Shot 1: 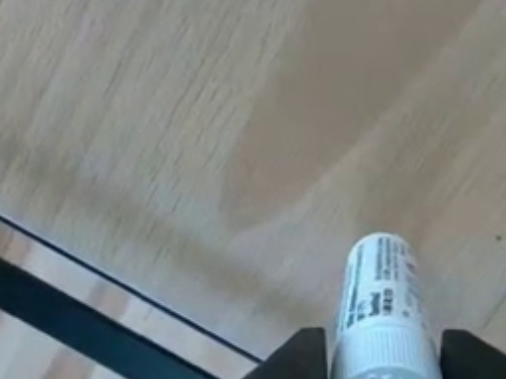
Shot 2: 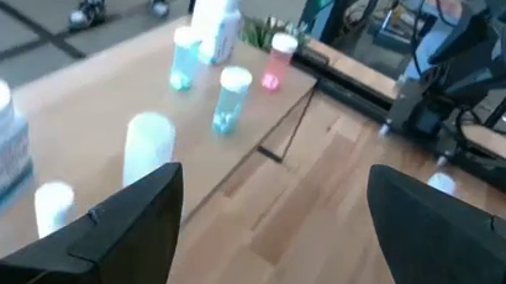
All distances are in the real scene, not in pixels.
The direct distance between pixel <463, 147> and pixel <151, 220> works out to 71.2cm.
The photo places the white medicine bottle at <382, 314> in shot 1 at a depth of 10.1cm.
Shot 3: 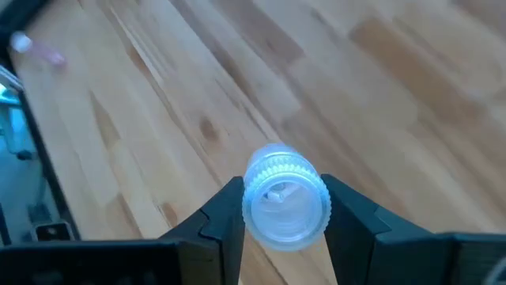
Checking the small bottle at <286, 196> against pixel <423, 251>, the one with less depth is pixel <423, 251>.
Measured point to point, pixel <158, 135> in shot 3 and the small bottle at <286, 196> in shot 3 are 29.6cm apart.
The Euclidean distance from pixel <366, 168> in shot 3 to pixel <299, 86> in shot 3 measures 11.7cm.
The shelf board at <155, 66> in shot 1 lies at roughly 16.5cm from the camera.
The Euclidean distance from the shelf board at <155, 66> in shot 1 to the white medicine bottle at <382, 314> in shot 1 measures 9.2cm.
